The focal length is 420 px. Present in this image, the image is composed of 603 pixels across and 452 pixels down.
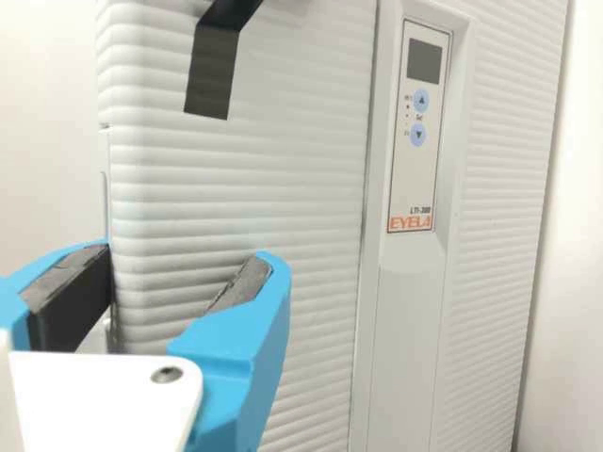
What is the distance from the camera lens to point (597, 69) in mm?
276

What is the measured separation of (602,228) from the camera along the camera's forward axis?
28.7 centimetres

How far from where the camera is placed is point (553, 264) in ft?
0.989

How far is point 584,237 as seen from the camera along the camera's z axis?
0.292 metres

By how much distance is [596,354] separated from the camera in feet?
0.970

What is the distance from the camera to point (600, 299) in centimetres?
29.2
